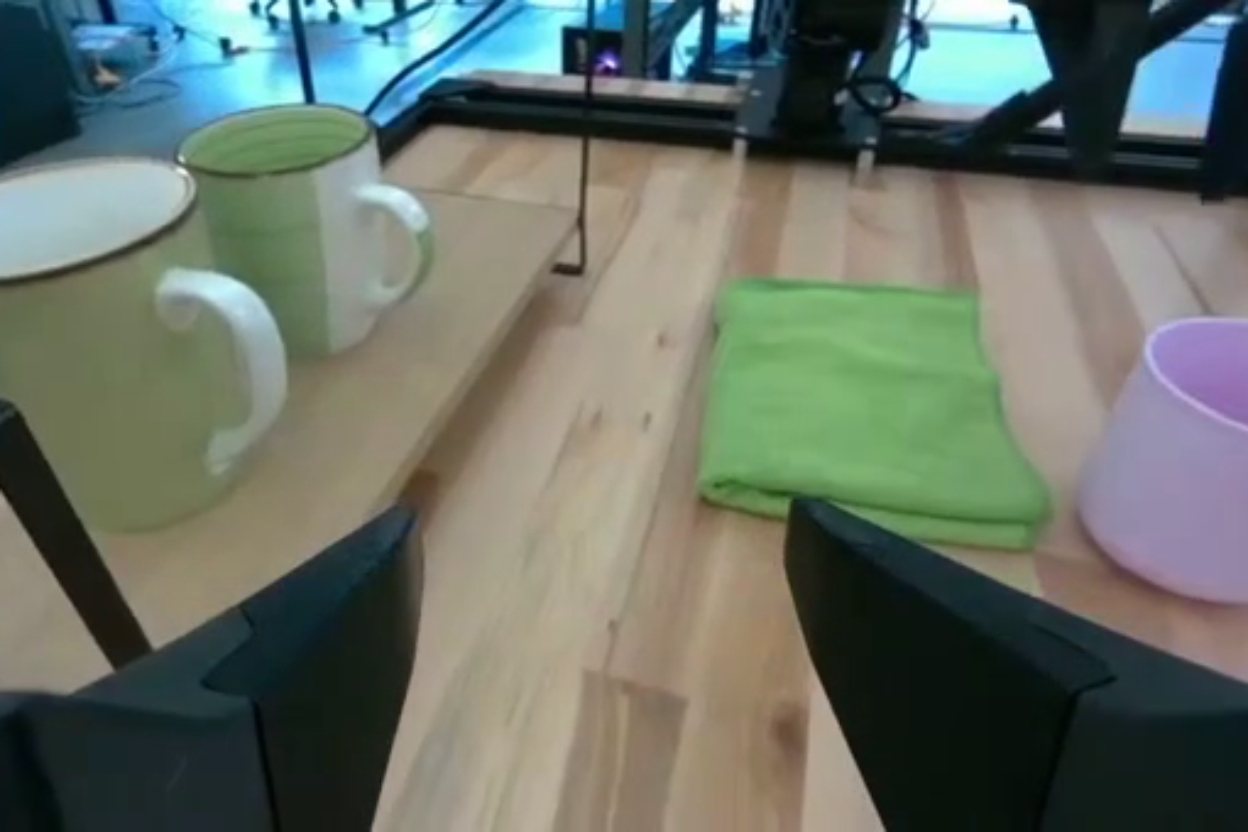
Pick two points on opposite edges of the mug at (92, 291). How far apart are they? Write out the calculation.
True span ~ 13.9 cm
Edges: (8, 175), (228, 481)
Apparent span = sqrt((228 - 8)**2 + (481 - 175)**2) = 377 px
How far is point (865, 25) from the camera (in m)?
0.633
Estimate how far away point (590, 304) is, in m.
0.528
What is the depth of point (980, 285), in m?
0.535
